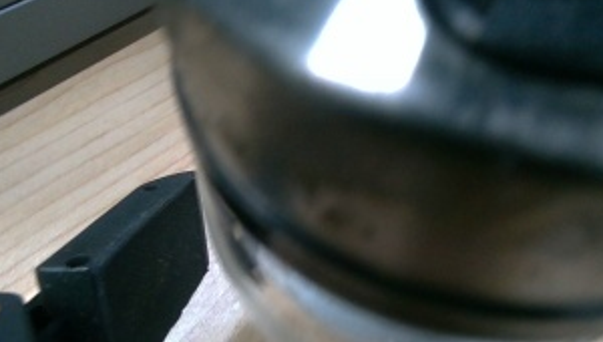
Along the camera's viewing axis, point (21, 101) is 0.174 m out.
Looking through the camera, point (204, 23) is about 0.193 m away.
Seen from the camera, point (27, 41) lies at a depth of 0.172 m.
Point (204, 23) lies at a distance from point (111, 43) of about 0.039 m.
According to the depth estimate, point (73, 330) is 0.064 m from the camera.
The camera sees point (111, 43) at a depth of 0.189 m.
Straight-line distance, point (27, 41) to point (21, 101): 0.022 m.
